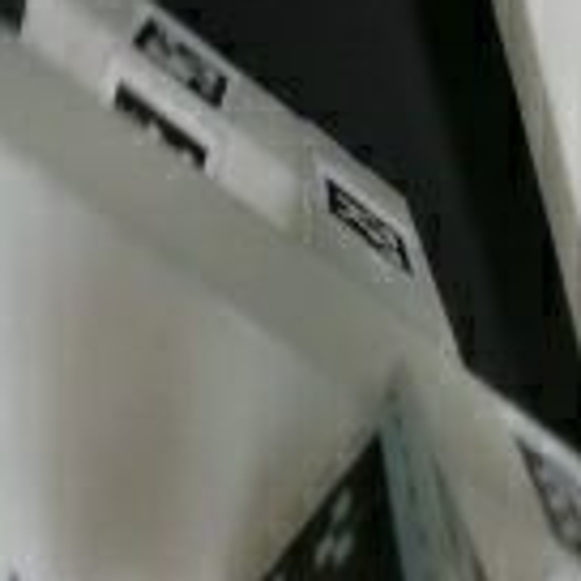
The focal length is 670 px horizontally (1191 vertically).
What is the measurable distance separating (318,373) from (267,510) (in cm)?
1.3

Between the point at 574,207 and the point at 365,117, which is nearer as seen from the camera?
the point at 574,207

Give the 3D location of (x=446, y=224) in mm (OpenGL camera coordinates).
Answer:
(43, 10, -184)

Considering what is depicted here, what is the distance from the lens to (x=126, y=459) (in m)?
0.094

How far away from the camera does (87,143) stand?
10.0cm

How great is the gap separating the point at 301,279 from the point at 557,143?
0.078 meters

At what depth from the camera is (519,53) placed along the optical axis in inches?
6.35

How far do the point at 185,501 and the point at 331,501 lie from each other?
0.073 ft

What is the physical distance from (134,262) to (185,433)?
15mm

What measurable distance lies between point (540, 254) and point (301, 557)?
0.419ft

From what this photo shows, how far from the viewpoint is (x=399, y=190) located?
183mm

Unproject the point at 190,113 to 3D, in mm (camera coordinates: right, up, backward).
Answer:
(-22, 22, -148)

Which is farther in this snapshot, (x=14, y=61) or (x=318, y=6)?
(x=318, y=6)

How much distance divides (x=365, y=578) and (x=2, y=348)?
0.053m

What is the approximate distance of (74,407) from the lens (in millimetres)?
93

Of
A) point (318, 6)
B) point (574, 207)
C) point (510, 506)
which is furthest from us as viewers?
point (318, 6)

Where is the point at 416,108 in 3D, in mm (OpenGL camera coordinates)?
(34, 27, -179)

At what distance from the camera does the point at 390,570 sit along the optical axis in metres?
0.065

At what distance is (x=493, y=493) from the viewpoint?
0.296 feet

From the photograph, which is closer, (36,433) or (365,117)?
(36,433)

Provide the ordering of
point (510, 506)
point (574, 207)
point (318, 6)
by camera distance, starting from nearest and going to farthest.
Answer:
point (510, 506)
point (574, 207)
point (318, 6)

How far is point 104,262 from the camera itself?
0.296 feet

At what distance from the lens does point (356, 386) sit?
0.297 feet
